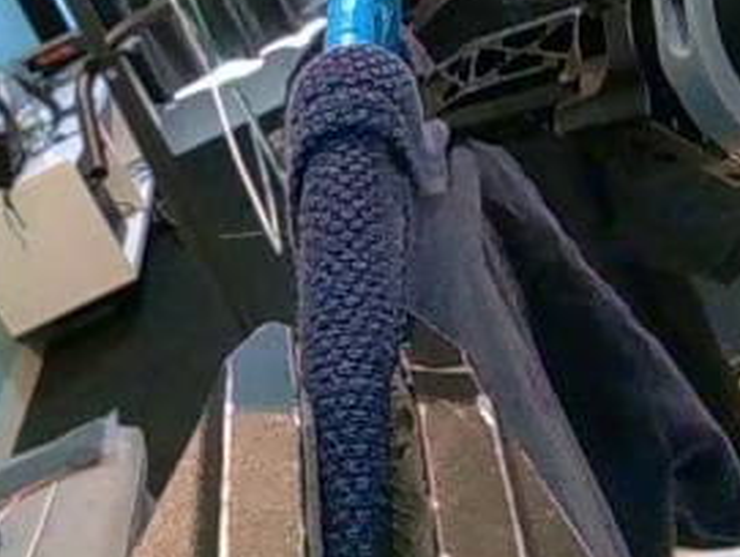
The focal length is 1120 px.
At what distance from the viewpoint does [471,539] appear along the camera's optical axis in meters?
0.074

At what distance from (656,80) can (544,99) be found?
33 millimetres

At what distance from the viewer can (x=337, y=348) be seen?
88 millimetres

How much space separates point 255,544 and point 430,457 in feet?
0.047

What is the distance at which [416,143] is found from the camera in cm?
10.0

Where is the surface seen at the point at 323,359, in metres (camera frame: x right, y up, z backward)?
(-0.004, -0.006, -0.088)

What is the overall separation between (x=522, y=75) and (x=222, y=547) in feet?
0.839

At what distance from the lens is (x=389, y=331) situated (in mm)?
89

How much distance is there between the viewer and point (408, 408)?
84mm

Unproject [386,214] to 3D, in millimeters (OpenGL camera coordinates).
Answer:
(1, 6, -95)

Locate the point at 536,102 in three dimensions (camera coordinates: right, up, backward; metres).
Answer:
(0.046, 0.049, -0.310)

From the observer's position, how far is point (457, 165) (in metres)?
0.170

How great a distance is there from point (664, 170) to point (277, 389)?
0.802 ft

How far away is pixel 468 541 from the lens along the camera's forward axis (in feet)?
0.242

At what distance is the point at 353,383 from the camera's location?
0.282 ft

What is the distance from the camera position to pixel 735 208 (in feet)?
1.060
